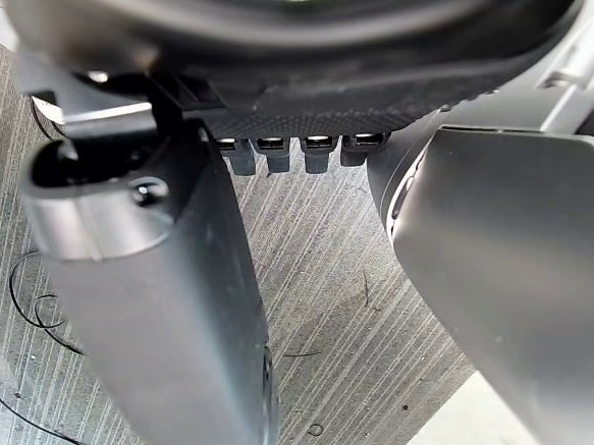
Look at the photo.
Give me the depth of point column 466, row 129. Measure in centimetres. Leave out the unit. 8.4
In this picture, how far from the camera is point column 395, row 396 in centimetres? Leave out the unit. 74.4
Tell me the distance from the camera to point column 351, row 410. Measure in centimetres. Leave out the unit. 76.8
distance point column 395, row 396 and point column 10, row 230
Measure in centimetres. Leave out the unit. 98.0
depth of point column 10, row 230 relative to point column 264, row 418, how much more
Measure in centimetres. Leave out the unit. 62.1
Along the viewing direction, how far away is point column 233, row 424 in centimetres? Leave out the unit. 6.2
I want to know how far point column 397, row 320 is from point column 233, row 424. Measure in centimetres. Leave out the unit. 69.2
i need the depth for point column 397, row 320
Measure in centimetres. Leave out the unit. 68.8
